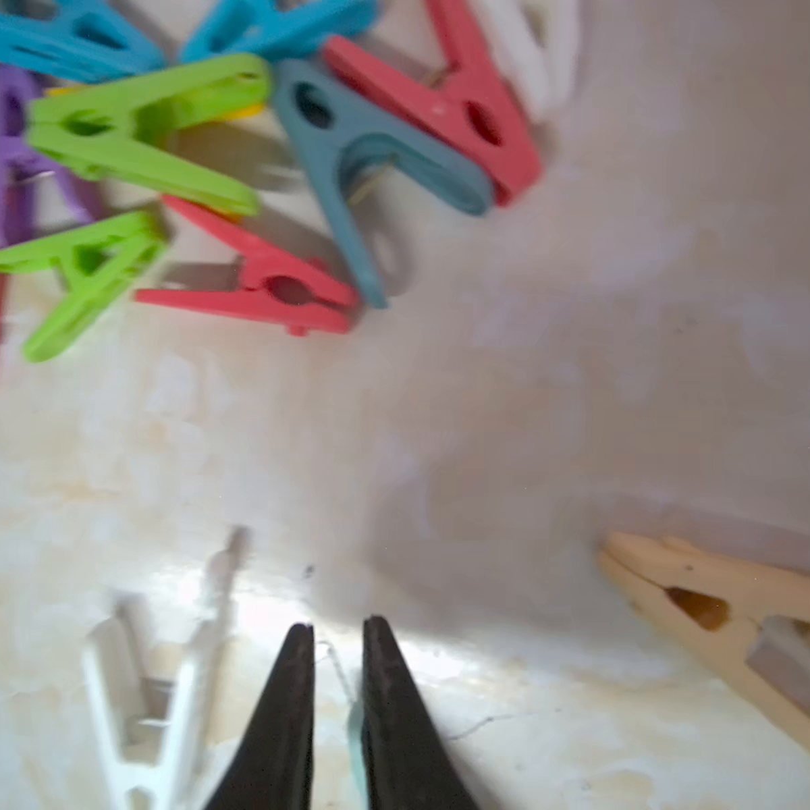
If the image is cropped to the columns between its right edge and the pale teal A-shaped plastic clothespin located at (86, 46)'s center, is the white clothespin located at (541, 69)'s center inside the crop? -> Yes.
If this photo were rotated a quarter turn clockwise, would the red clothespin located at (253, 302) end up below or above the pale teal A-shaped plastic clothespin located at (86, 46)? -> Below.
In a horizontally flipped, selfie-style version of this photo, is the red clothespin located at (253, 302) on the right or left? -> Right.
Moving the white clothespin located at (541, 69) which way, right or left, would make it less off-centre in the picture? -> Left.
